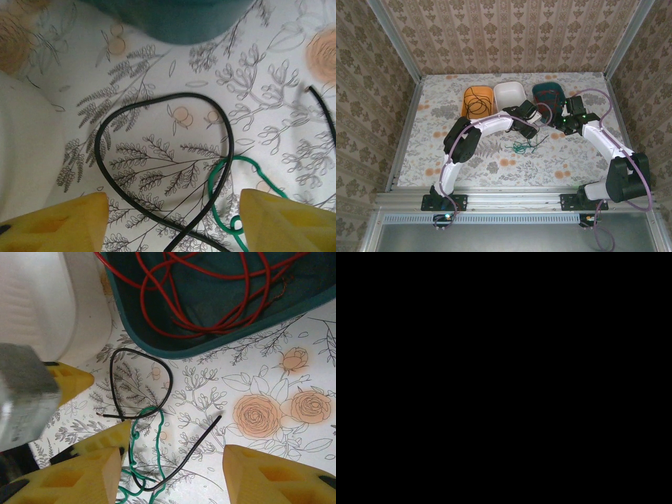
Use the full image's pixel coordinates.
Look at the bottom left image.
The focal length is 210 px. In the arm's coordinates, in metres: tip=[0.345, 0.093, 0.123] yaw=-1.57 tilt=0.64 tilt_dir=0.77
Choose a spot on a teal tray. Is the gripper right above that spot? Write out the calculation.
Teal tray: at (210, 347)
Going straight down, the gripper lands at: (224, 416)
Offset right in the image ≈ 0.007 m, ignoring height (the point only appears left of the landing spot because of the viewpoint)
Offset up in the image ≈ 0.054 m
Image right, in the arm's axes = (cos(yaw), sin(yaw)) = (cos(-1.57), sin(-1.57)) = (0.001, -1.000)
Image up, in the arm's axes = (-sin(yaw), cos(yaw)) = (1.000, 0.001)
Move = offset right × image right + offset up × image up = 0.007 × (0.001, -1.000) + 0.054 × (1.000, 0.001) = (0.054, -0.007) m
New position = tip + move = (0.345, 0.093) + (0.054, -0.007) = (0.399, 0.086) m
Distance to move = √(0.054² + (-0.007)²) = 0.054 m
Lined up (within 0.02 m)? 0.054 ≥ 0.02, so no
